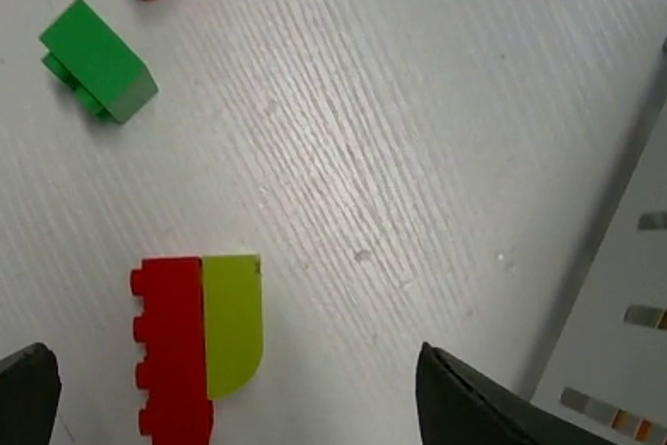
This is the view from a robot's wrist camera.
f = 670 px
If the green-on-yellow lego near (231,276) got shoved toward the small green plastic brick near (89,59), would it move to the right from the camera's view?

no

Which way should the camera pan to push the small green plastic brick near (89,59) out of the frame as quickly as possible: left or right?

right

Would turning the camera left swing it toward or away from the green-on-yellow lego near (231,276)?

toward

